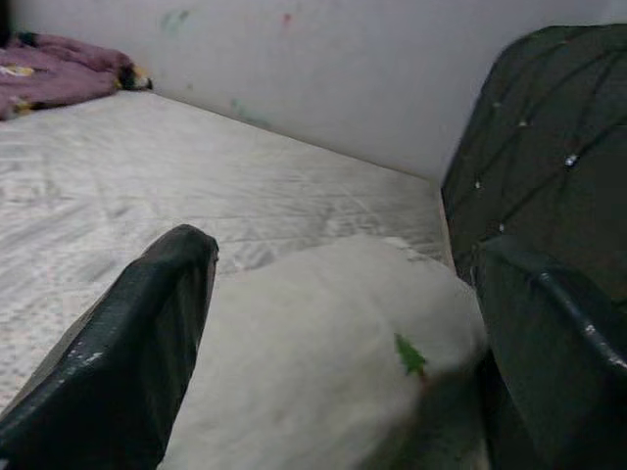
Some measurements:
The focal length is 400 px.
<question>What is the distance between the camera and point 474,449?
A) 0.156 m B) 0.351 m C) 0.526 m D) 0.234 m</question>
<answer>C)</answer>
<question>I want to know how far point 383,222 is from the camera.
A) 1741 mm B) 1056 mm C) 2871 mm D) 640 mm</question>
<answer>B)</answer>
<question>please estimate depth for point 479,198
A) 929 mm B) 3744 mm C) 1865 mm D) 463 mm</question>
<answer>A)</answer>
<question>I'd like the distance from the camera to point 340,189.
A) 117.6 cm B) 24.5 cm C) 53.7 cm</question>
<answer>A)</answer>
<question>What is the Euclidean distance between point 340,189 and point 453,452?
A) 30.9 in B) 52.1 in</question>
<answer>A)</answer>
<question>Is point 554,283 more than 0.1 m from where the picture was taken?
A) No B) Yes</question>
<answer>A)</answer>
